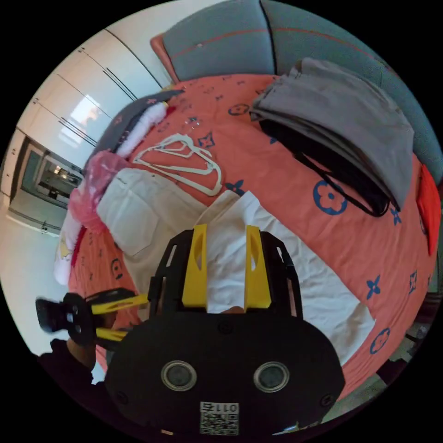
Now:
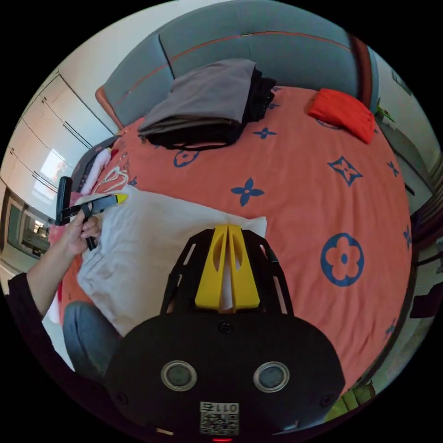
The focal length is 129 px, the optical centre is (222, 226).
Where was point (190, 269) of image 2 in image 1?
on the gripper
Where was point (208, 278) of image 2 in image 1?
moved
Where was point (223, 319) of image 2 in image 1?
on the gripper
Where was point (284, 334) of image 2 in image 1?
on the gripper
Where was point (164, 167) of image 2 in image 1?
[300, 197]
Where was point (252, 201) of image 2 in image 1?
[373, 298]
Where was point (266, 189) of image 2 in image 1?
[382, 289]
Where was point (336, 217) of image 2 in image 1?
out of view
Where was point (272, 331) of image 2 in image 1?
on the gripper
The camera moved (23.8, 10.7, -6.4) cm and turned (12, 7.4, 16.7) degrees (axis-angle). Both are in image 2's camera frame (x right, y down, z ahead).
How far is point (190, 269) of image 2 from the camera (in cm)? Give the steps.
Same point in image 1: it moves with the camera, so can't triangulate
Depth ≈ 7.6 cm
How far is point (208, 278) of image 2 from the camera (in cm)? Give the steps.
Same point in image 1: it moved, so can't triangulate
Depth ≈ 7.0 cm
